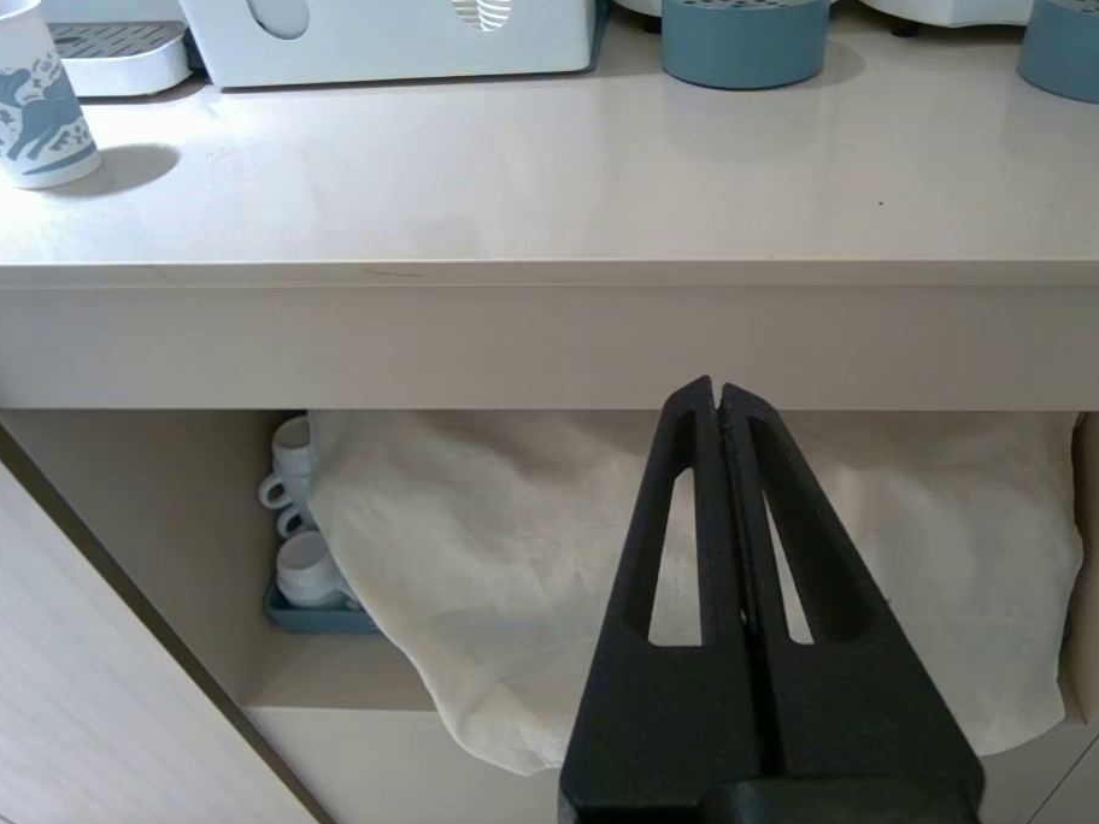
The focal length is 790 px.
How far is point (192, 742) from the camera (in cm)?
77.3
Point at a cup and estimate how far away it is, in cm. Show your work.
Position in the image: (313, 587)
Opposite edges: (289, 540), (324, 607)
Size in the image = √((324 - 289)² + (607 - 540)²) = 76 px
True size ≈ 7.6 cm
Distance = focal length × true size / size in the image = 790 × 7.6 / 76 = 79.0 cm
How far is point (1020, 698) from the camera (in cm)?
70.8
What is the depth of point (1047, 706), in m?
0.708
